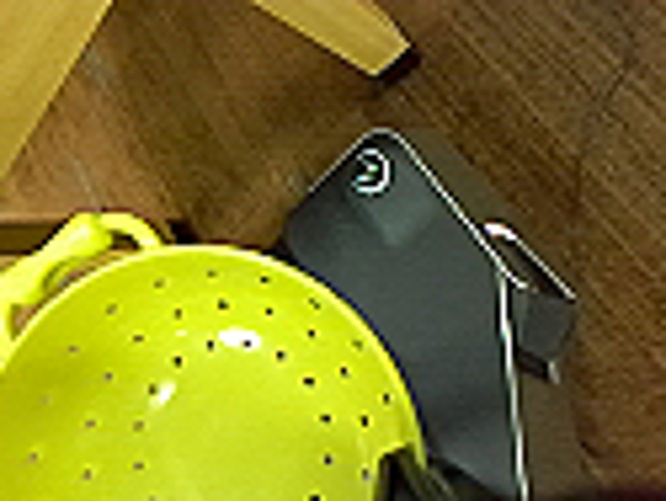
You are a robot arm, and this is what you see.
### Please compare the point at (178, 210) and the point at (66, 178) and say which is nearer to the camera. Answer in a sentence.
From the camera's viewpoint, the closer of the point at (178, 210) and the point at (66, 178) is the point at (178, 210).

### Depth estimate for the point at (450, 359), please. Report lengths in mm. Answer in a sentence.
In camera coordinates, the point at (450, 359) has a depth of 545 millimetres.

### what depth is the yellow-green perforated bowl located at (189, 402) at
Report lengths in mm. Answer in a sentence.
From the viewpoint of this photo, the yellow-green perforated bowl located at (189, 402) is 150 millimetres away.

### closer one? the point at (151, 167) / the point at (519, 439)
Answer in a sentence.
Depth-wise, of the point at (151, 167) and the point at (519, 439), the nearer is the point at (519, 439).

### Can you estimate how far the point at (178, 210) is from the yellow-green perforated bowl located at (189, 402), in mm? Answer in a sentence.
The direct distance between the yellow-green perforated bowl located at (189, 402) and the point at (178, 210) works out to 1163 millimetres.

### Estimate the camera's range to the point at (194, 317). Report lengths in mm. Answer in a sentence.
The camera is separated from the point at (194, 317) by 152 millimetres.

